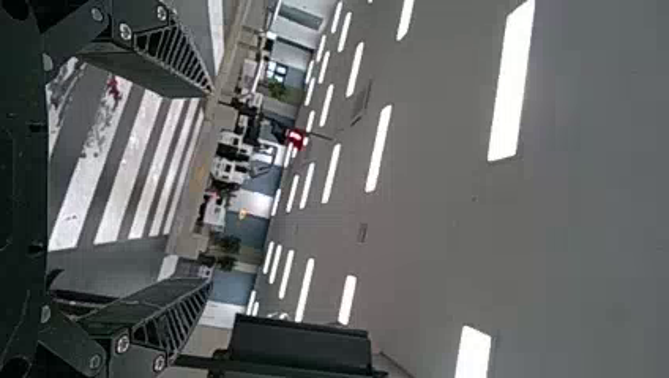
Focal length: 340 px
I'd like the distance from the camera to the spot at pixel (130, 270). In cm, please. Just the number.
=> 391.1
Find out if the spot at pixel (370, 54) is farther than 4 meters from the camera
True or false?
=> true
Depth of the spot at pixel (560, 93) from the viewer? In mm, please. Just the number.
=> 2004
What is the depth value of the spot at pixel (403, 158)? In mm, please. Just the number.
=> 3832
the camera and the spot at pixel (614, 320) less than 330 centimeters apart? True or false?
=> true
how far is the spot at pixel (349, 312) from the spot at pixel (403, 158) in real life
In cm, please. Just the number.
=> 198.8
